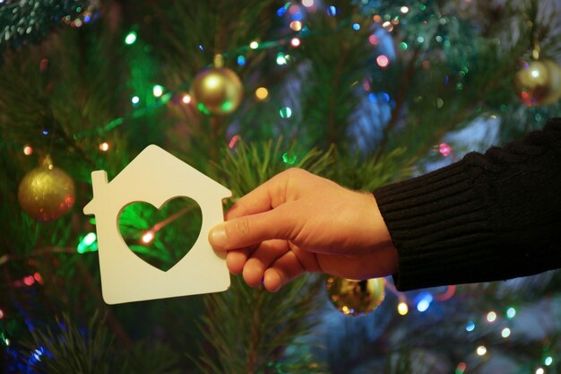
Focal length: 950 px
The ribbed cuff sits 29 inches from the camera.
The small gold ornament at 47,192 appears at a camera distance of 31 inches.
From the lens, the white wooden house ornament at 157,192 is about 27 inches away.
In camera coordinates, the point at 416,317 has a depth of 44 inches.
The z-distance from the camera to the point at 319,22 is 39 inches.
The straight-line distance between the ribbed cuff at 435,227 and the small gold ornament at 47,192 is 12 inches.
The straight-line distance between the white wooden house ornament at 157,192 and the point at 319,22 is 15 inches.
